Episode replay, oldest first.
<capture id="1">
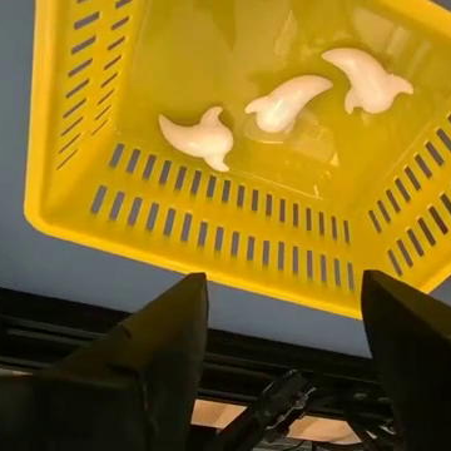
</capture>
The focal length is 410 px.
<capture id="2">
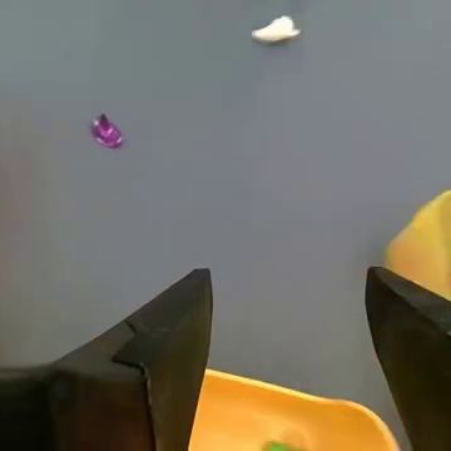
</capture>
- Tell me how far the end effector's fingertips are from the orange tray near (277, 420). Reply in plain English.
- Estimated at 5.5 inches.
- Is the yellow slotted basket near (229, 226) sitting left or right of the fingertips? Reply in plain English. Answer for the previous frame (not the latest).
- From what I can see, left.
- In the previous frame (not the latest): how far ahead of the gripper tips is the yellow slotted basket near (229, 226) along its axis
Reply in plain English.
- 2.6 inches more.
